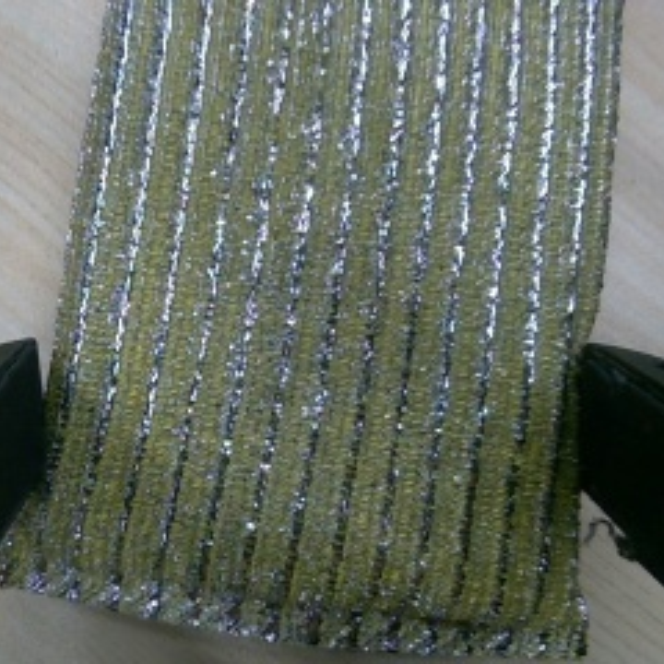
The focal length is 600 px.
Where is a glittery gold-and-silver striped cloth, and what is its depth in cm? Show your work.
Pixel: (338, 242)
Opposite edges: (65, 298), (587, 330)
Span in the image = √((587 − 65)² + (330 − 298)²) = 523 px
Real span ≈ 7.9 cm
Depth = focal length × real span / span in the image = 600 × 7.9 / 523 = 9.1 cm
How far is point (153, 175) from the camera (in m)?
0.09
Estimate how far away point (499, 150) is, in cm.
9.3
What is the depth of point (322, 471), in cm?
8.8
